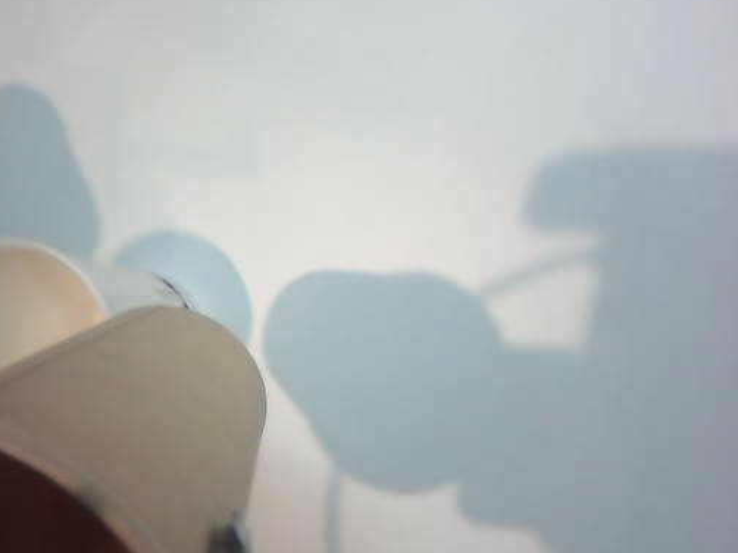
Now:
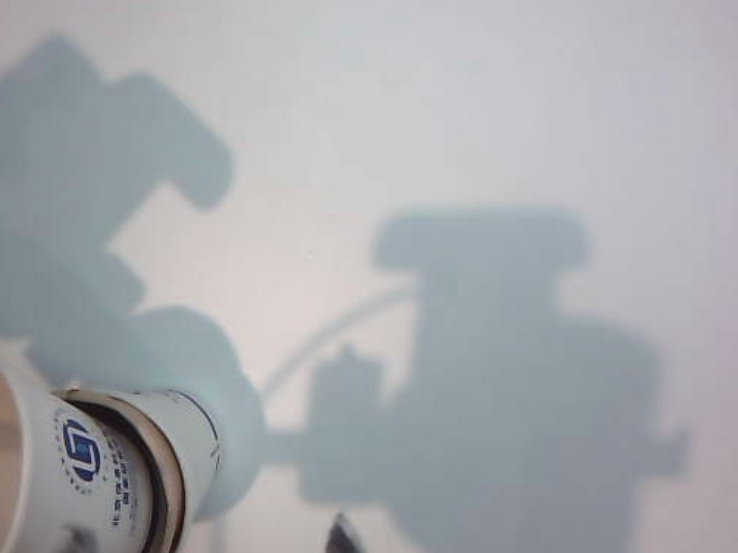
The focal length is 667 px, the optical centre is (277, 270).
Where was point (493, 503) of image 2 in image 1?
[536, 425]
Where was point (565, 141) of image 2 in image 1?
out of view
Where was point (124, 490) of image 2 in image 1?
moved
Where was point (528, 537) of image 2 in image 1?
[584, 466]
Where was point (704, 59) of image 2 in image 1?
out of view
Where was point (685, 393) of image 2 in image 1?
out of view
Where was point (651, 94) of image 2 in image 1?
out of view
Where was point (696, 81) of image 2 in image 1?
out of view
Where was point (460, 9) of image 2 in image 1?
out of view
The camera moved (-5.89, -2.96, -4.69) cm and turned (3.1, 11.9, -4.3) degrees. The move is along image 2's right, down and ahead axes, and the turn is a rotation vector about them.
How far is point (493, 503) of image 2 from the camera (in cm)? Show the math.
In image 1: (536, 425)
Lens distortion: small
With the camera's turn undone = (536, 425) rotated by (-3.1, -11.9, 4.3) degrees = (376, 467)
Parallax in x = 376 - 493 = -117 px
Pixels from centre = 376 - 277 = 99 px
Depth = (focal length * move right - pixels from centre * move ahead) / parallax = (667 * (-5.89) - 99 * (-4.69)) / (-117) = (-3928.63 - (-464.31)) / (-117) = -3464.32 / (-117) = 29.6 cm
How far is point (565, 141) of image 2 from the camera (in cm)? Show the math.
In image 1: out of view, so can't triangulate
Depth: about 30.4 cm
